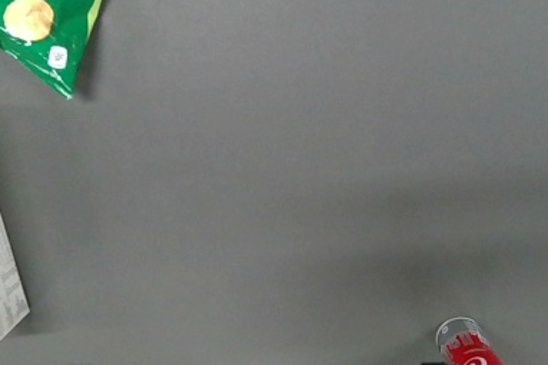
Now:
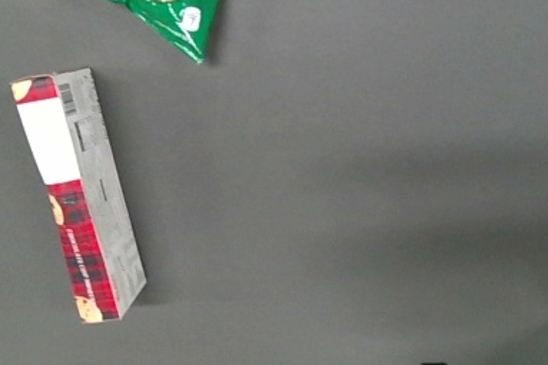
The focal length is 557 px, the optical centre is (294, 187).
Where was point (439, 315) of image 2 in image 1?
[315, 336]
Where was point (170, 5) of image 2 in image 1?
[36, 44]
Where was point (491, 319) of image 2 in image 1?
[363, 338]
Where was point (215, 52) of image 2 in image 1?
[89, 88]
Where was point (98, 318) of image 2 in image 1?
out of view
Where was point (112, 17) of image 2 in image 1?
out of view
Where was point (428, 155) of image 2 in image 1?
[294, 183]
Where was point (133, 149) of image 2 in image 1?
[13, 181]
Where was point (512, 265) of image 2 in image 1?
[379, 285]
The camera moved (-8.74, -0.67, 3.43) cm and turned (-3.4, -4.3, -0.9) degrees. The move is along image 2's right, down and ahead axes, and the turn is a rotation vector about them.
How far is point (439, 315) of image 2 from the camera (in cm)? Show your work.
Match in image 1: (315, 336)
Lens distortion: small
With the camera's turn undone = (315, 336) rotated by (3.4, 4.3, 0.9) degrees = (354, 302)
Shift in x = 354 − 439 = -85 px
Pixels from centre = 354 − 294 = 60 px
Depth = (focal length × move right − pixels from centre × move ahead) ÷ shift = (557 × (-8.74) − 60 × 3.43) ÷ (-85) = (-4868.18 − 205.8) ÷ (-85) = -5073.98 ÷ (-85) = 59.7 cm
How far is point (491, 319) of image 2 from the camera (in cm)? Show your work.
Match in image 1: (363, 338)
Lens distortion: small
With the camera's turn undone = (363, 338) rotated by (3.4, 4.3, 0.9) degrees = (402, 306)
Shift in x = 402 − 491 = -89 px
Pixels from centre = 402 − 294 = 108 px
Depth = (focal length × move right − pixels from centre × move ahead) ÷ shift = (557 × (-8.74) − 108 × 3.43) ÷ (-89) = (-4868.18 − 370.44) ÷ (-89) = -5238.62 ÷ (-89) = 58.9 cm
